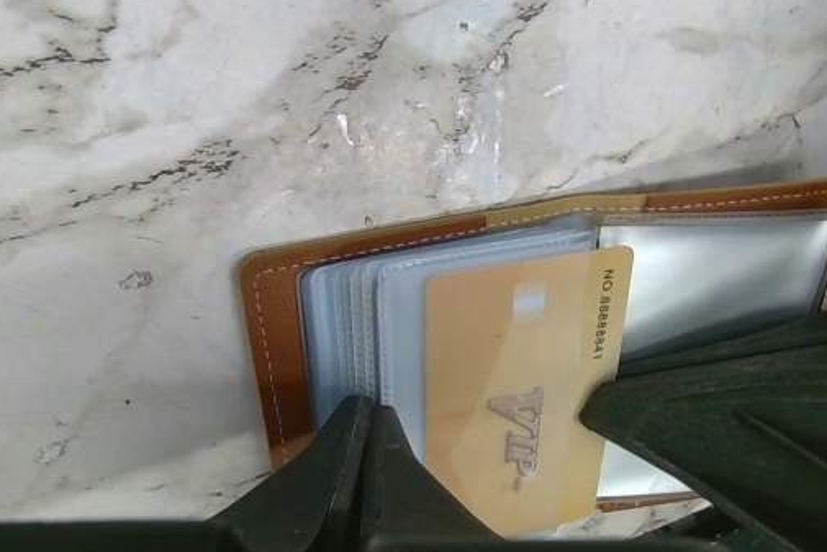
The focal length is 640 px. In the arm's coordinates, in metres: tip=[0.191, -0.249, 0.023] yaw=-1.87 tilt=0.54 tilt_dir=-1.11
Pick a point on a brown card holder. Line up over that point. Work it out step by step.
Brown card holder: at (272, 333)
Going straight down, the gripper lands at: (344, 391)
Gap right in the image ≈ -0.017 m
Gap up in the image ≈ 0.022 m
Image right, in the arm's axes = (cos(yaw), sin(yaw)) = (cos(-1.87), sin(-1.87)) = (-0.295, -0.956)
Image up, in the arm's axes = (-sin(yaw), cos(yaw)) = (0.956, -0.295)
Move = gap right × image right + gap up × image up = -0.017 × (-0.295, -0.956) + 0.022 × (0.956, -0.295) = (0.026, 0.010) m
New position = tip + move = (0.191, -0.249) + (0.026, 0.010) = (0.217, -0.239) m
Distance to move = √(0.026² + 0.010²) = 0.028 m
Lined up to begin with (within 0.02 m)? 0.028 ≥ 0.02, so no
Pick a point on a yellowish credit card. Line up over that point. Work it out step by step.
Yellowish credit card: at (510, 366)
Going straight down, the gripper lands at: (344, 391)
Gap right in the image ≈ 0.037 m
Gap up in the image ≈ 0.007 m
Image right, in the arm's axes = (cos(yaw), sin(yaw)) = (cos(-1.87), sin(-1.87)) = (-0.295, -0.956)
Image up, in the arm's axes = (-sin(yaw), cos(yaw)) = (0.956, -0.295)
Move = gap right × image right + gap up × image up = 0.037 × (-0.295, -0.956) + 0.007 × (0.956, -0.295) = (-0.004, -0.037) m
New position = tip + move = (0.191, -0.249) + (-0.004, -0.037) = (0.187, -0.286) m
Distance to move = √((-0.004)² + (-0.037)²) = 0.037 m
Lined up to begin with (within 0.02 m)? 0.037 ≥ 0.02, so no
